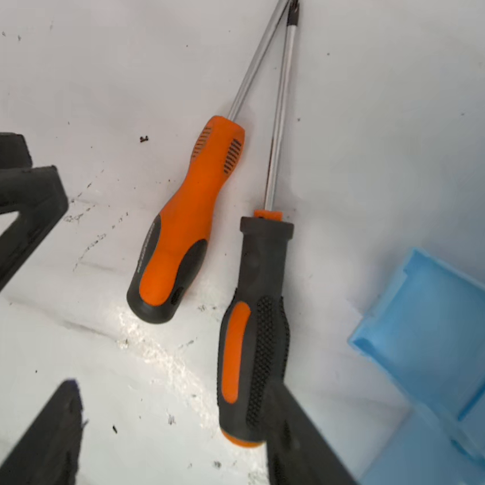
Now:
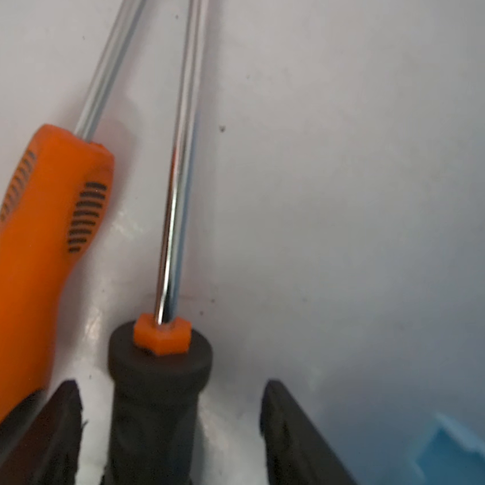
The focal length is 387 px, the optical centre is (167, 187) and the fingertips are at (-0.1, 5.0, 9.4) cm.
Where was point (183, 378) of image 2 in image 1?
[280, 227]
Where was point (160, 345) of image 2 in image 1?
[267, 215]
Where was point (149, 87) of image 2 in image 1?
[260, 101]
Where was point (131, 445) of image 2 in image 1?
[252, 262]
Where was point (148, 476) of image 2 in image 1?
[261, 278]
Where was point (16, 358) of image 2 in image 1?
[197, 220]
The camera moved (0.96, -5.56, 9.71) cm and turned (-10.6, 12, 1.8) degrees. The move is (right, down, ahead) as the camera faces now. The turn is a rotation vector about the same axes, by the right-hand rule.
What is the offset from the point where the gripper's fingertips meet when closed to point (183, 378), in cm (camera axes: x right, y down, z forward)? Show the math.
Match in image 1: (280, 227)
Lens distortion: small
Corrected for the turn = (280, 227) rotated by (10.6, -12, -1.8) degrees = (196, 153)
Parallax in y = 153 - 378 = -225 px
Pixels from centre = 153 - 187 = -34 px
Depth = (focal length * move down - pixels from centre * move ahead) / parallax = (387 * (-5.56) - (-34) * 9.71) / (-225) = (-2151.72 - (-330.14)) / (-225) = -1821.58 / (-225) = 8.1 cm
Right of the camera ≈ 0.3 cm
Down from the camera ≈ 3.8 cm
From the fingertips = (right, down, depth) - fingertips = (0.3, 3.8, 8.1) - (-0.1, 5.0, 9.4) = (0.4, -1.2, -1.3) cm
Between the fingers? maybe
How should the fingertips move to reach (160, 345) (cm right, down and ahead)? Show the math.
Match in image 1: (267, 215)
Lens distortion: small
Corrected for the turn = (267, 215) rotated by (10.6, -12, -1.8) degrees = (184, 141)
Parallax in y = 141 - 345 = -204 px
Pixels from centre = 141 - 187 = -46 px
Depth = (focal length * move down - pixels from centre * move ahead) / parallax = (387 * (-5.56) - (-46) * 9.71) / (-204) = (-2151.72 - (-446.66)) / (-204) = -1705.06 / (-204) = 8.4 cm
Right of the camera ≈ -0.1 cm
Down from the camera ≈ 3.2 cm
From the fingertips = (right, down, depth) - fingertips = (-0.1, 3.2, 8.4) - (-0.1, 5.0, 9.4) = (0.0, -1.8, -1.0) cm
Between the fingers? no
